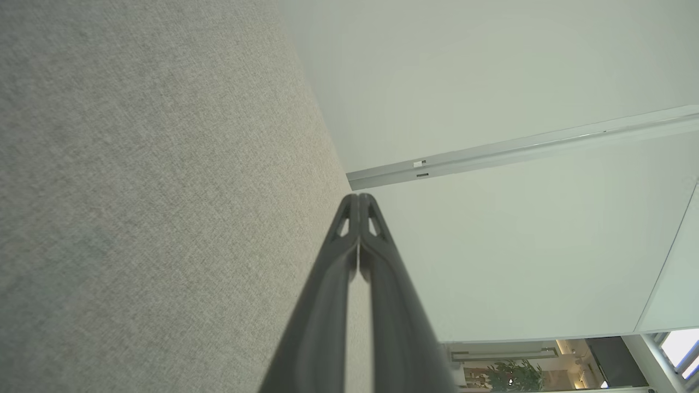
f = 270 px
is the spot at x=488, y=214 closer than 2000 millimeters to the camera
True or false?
True.

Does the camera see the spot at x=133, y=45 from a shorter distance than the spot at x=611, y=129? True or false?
True.

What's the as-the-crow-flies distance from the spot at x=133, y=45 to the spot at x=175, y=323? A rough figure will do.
160 millimeters.

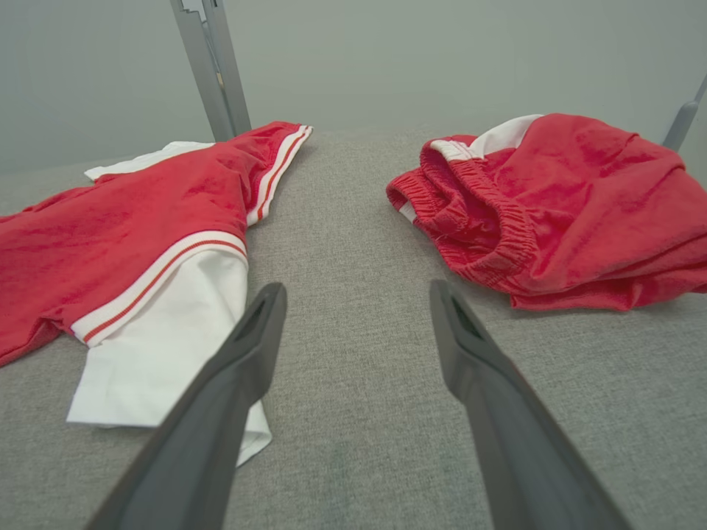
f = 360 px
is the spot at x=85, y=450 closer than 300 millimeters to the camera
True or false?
True.

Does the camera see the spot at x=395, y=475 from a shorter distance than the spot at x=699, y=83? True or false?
True.

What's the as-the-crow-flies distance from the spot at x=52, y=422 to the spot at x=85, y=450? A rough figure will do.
26 millimeters.

